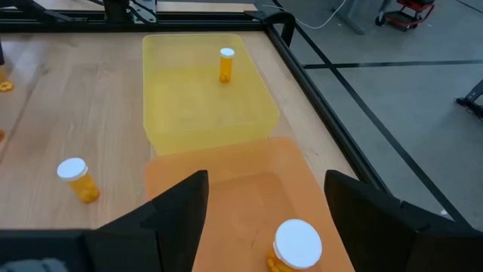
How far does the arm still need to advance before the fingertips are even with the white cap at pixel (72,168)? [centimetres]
13.5
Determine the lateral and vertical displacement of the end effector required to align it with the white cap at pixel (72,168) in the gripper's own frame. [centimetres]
left by 19.2, then down by 6.7
